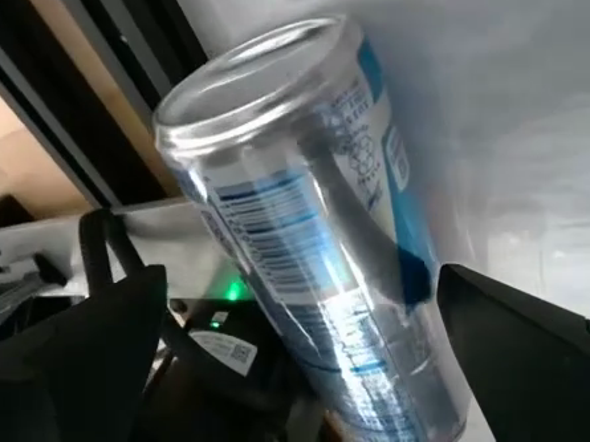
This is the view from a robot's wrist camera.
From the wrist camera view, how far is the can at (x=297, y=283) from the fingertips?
0.4 in
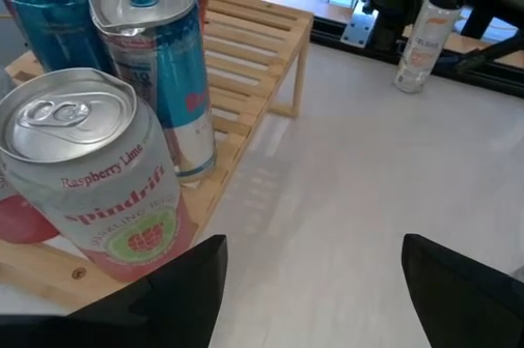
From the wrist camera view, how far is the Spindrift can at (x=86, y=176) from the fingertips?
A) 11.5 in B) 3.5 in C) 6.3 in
B
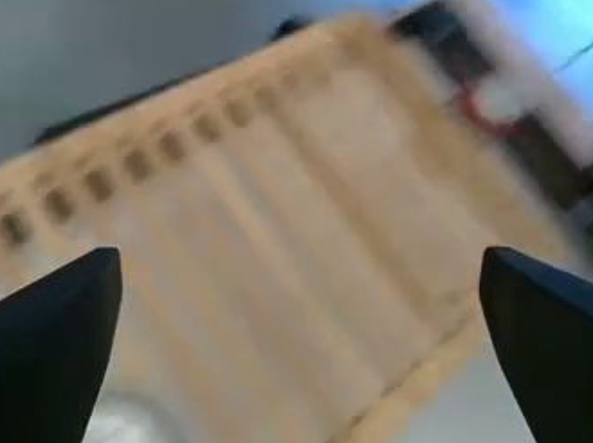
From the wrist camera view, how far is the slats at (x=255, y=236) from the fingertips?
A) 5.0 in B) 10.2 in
B
